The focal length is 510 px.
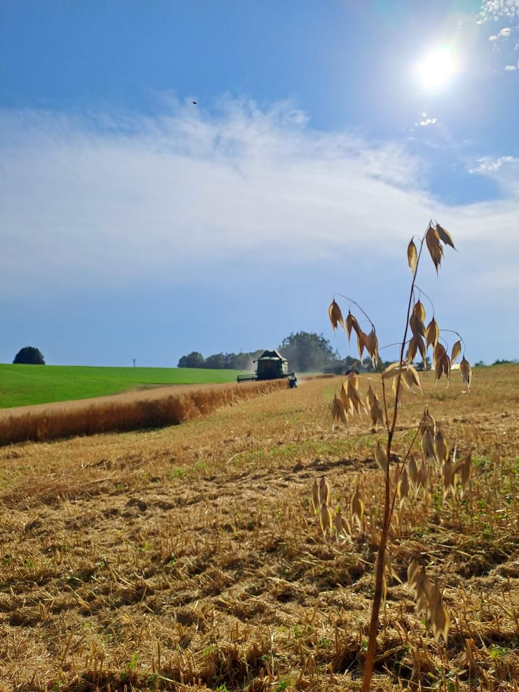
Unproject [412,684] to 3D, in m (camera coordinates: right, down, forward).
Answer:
(1.00, 2.20, 3.32)

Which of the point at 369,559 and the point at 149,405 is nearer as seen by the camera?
the point at 369,559

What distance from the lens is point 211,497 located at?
26.1 feet

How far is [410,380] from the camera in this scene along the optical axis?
2242 mm

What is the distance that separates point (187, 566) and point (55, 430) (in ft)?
59.8

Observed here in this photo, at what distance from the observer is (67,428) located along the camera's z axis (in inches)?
882

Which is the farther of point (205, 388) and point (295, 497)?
point (205, 388)

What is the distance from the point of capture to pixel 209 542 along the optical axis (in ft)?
19.7

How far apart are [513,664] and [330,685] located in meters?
1.18

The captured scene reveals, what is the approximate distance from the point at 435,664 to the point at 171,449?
9.79 m

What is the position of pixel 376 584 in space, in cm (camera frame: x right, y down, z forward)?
(56, 113, 242)

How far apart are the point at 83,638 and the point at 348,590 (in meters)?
2.41

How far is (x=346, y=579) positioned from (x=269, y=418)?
12.9 m

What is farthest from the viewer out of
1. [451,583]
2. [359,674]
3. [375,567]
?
[451,583]

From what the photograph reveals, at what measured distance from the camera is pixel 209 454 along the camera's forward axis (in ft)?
37.5

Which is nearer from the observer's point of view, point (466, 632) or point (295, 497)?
point (466, 632)

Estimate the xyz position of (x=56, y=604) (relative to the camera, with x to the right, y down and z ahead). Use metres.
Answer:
(-2.10, 2.67, 5.27)

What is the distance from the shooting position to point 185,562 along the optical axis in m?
5.71

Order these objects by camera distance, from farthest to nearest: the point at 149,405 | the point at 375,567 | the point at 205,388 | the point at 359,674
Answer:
1. the point at 205,388
2. the point at 149,405
3. the point at 359,674
4. the point at 375,567

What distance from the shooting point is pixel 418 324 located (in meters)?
2.33

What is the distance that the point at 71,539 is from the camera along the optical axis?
22.7 feet

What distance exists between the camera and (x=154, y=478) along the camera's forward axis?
9648 mm

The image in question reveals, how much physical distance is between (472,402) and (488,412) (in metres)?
3.48
